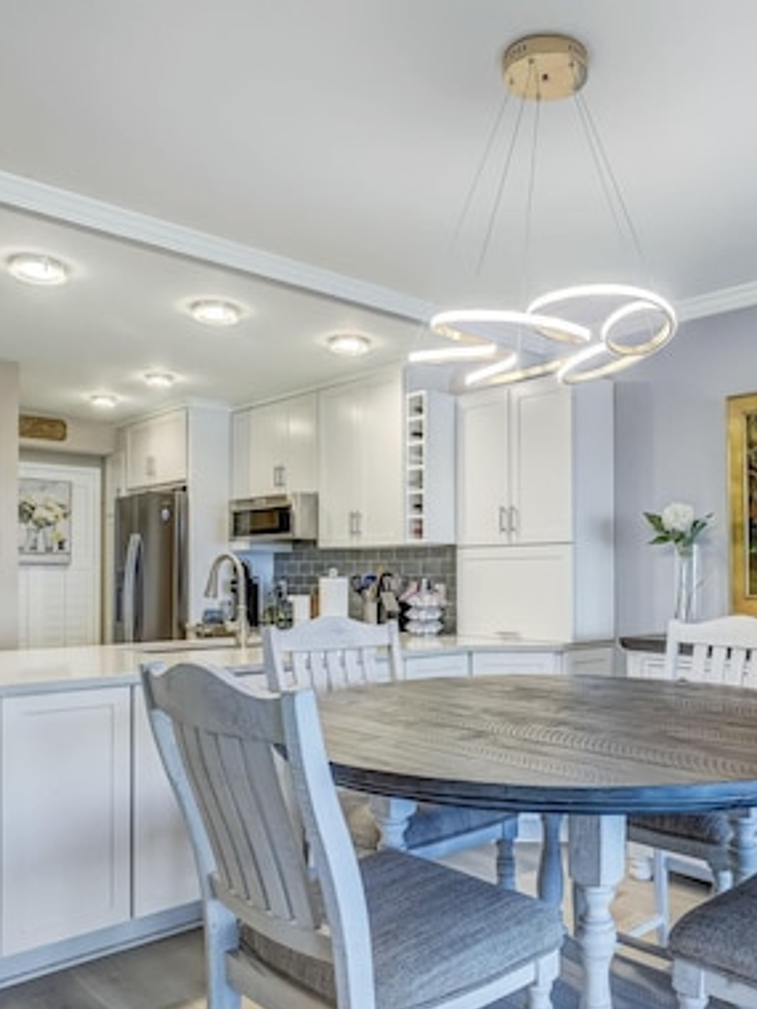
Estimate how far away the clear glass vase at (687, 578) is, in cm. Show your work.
Opposite edges: (690, 546), (687, 622)
Actual size ~ 32.0 cm
Apparent size = sqrt((690 - 687)**2 + (622 - 546)**2) = 76 px
Focal length ~ 850 px
Distance from the camera = focal length * actual size / apparent size = 850 * 32.0 / 76 = 357.9 cm
